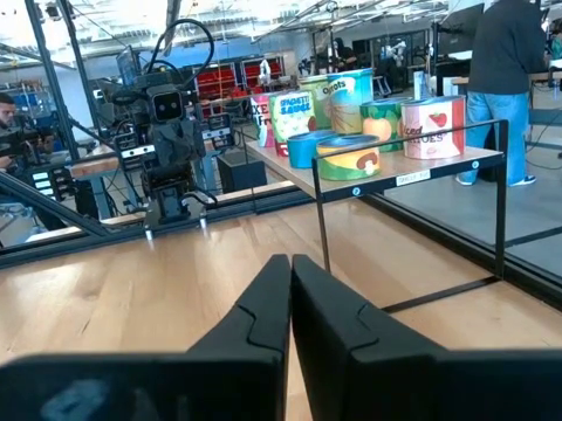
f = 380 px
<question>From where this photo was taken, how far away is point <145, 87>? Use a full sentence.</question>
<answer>Point <145, 87> has a depth from the camera of 59.5 cm.</answer>
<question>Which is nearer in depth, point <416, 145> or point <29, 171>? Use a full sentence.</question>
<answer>The nearer to the camera, of point <416, 145> and point <29, 171>, is point <416, 145>.</answer>
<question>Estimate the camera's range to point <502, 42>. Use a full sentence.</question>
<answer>The image puts point <502, 42> at a depth of 245.7 cm.</answer>
